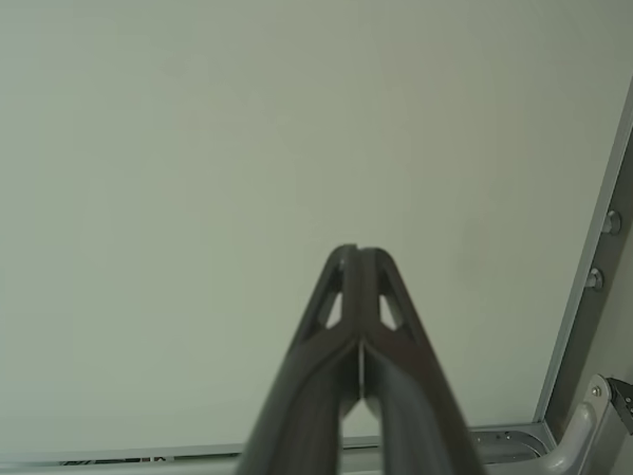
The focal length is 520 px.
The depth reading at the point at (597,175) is 68.2 cm.
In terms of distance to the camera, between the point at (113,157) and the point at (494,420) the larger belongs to the point at (494,420).
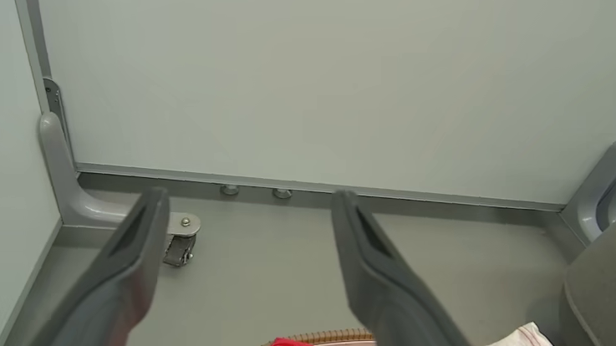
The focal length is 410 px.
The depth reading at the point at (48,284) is 56.1 cm.
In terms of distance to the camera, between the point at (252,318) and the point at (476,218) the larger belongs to the point at (476,218).
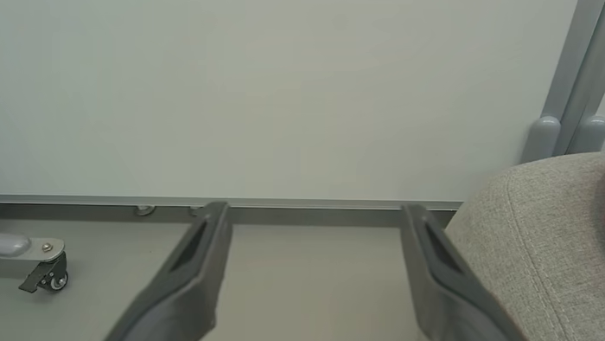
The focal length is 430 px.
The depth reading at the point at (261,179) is 69.9 cm.
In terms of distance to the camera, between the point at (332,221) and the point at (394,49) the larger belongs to the point at (332,221).
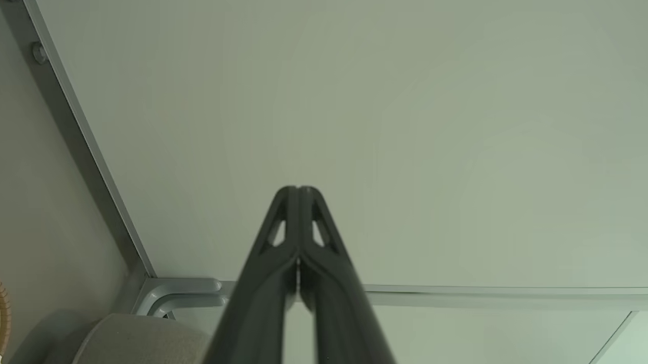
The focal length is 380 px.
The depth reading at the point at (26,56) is 57.4 cm.
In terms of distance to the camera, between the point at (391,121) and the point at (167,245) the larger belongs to the point at (167,245).
